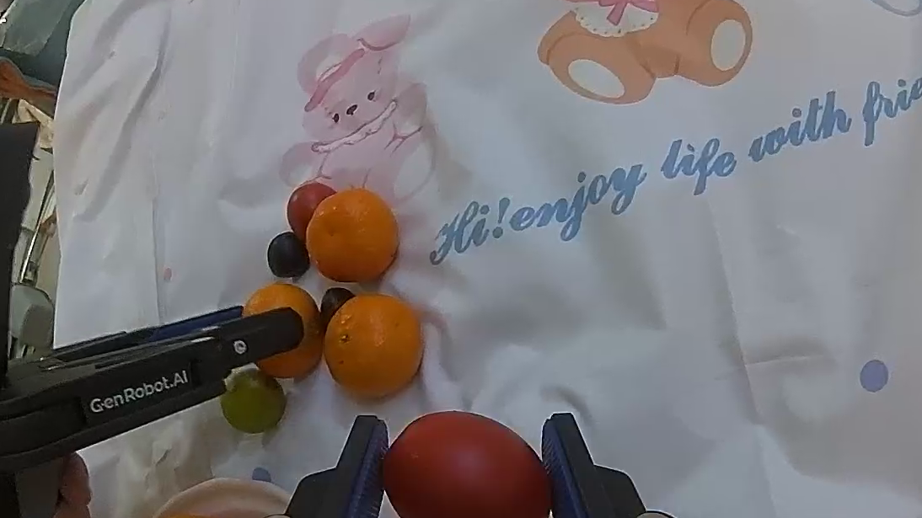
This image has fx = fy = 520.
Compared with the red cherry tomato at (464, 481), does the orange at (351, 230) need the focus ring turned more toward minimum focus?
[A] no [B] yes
A
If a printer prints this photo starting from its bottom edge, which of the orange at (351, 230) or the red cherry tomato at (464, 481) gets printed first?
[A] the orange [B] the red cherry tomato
B
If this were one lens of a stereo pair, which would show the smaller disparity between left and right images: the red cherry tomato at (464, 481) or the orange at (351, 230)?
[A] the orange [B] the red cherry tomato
A
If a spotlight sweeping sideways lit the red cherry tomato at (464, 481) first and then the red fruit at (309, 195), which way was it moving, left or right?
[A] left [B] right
A
